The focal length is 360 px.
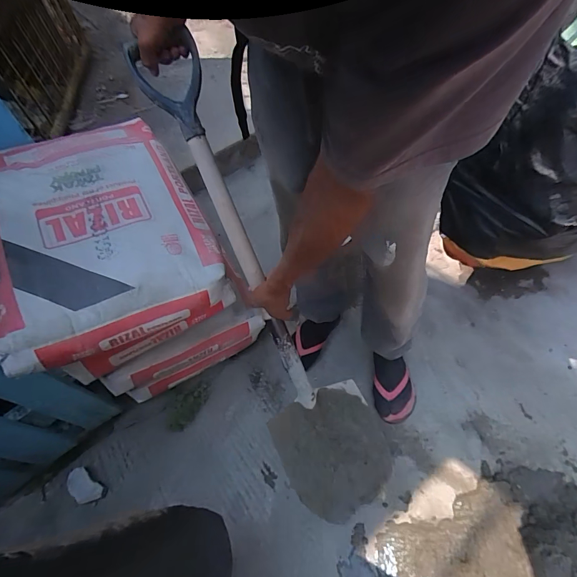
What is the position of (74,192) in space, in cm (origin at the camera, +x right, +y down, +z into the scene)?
(-46.2, -20.7, 76.9)

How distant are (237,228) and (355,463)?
0.575 metres

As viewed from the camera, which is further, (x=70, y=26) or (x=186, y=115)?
(x=70, y=26)

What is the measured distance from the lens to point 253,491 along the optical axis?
0.917m

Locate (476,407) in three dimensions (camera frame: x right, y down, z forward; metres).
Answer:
(0.514, 0.325, 0.971)

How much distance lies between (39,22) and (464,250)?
1.931 meters

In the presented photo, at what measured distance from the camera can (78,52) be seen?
183.5 cm

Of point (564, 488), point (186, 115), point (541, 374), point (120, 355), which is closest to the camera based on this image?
point (186, 115)

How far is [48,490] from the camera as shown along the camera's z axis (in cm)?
100.7

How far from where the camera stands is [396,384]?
98.0 cm

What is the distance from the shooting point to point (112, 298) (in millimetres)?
664

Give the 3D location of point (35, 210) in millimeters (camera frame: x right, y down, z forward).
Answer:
(-515, -159, 726)

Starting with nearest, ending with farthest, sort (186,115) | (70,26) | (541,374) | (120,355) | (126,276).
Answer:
(186,115) → (126,276) → (120,355) → (541,374) → (70,26)

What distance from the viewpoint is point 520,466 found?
2.879 feet

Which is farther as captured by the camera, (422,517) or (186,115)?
(422,517)

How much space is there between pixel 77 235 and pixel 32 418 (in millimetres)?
480

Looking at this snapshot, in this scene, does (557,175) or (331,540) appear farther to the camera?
(331,540)

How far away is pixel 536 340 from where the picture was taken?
1054mm

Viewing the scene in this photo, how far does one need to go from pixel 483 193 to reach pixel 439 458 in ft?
2.143

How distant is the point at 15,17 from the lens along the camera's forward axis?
1360mm

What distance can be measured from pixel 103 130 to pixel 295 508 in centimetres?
106.2

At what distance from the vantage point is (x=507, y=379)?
100.8 centimetres

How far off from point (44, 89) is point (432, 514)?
201.6cm
